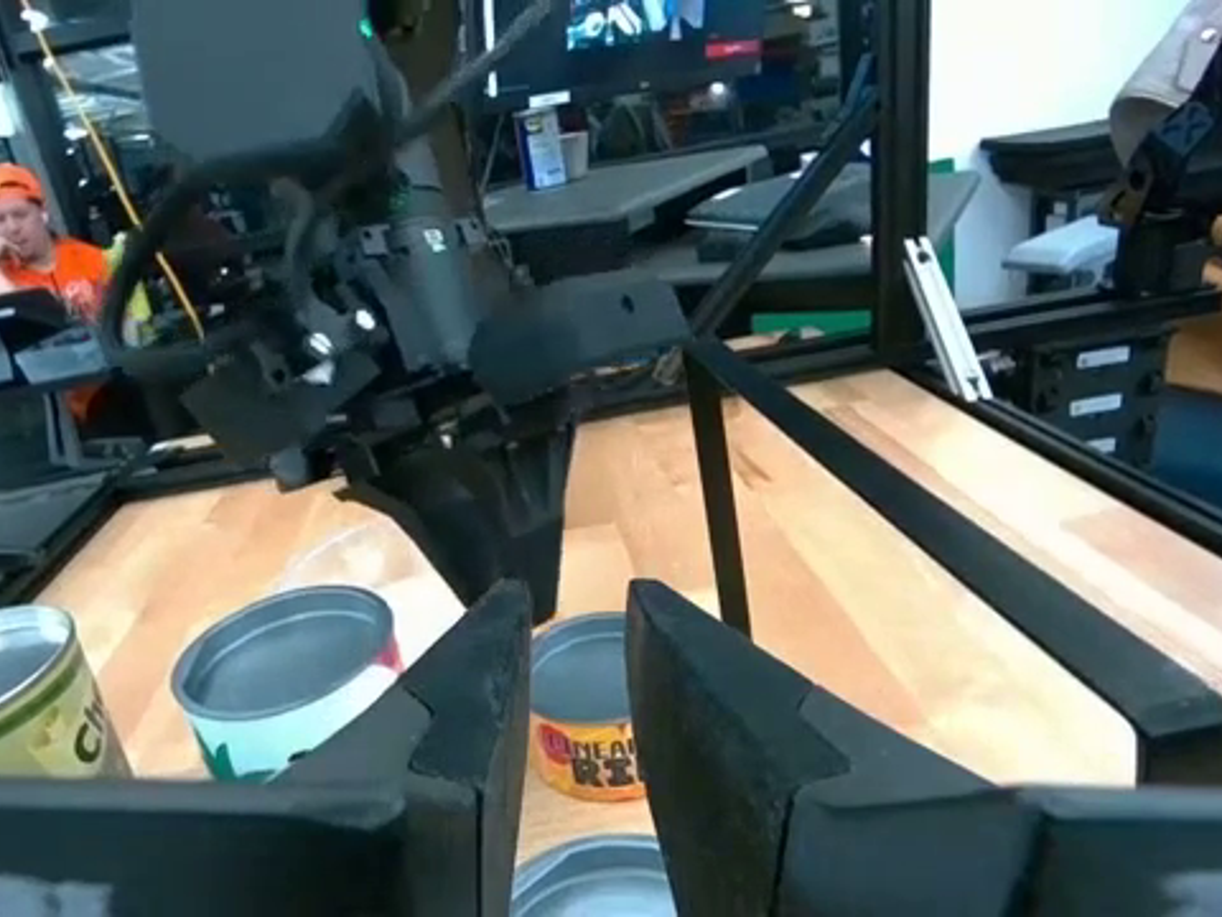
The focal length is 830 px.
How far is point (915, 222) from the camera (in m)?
0.682
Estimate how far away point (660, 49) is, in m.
1.130
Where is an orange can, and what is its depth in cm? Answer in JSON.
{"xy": [581, 742], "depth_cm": 27.3}
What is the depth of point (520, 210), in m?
1.155
